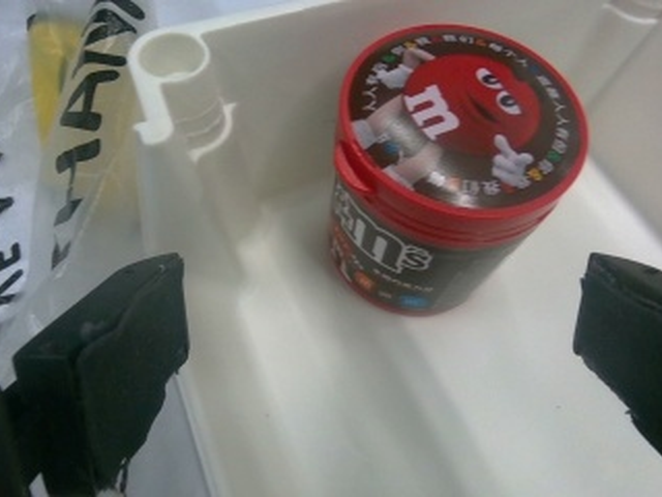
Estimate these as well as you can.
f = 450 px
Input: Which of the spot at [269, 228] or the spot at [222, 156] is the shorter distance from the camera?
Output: The spot at [222, 156]
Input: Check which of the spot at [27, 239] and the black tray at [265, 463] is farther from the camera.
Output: I can't see the black tray here.
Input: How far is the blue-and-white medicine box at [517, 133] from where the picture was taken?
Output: I can't spot any blue-and-white medicine box.
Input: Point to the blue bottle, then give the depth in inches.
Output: There isn't a blue bottle in this view.
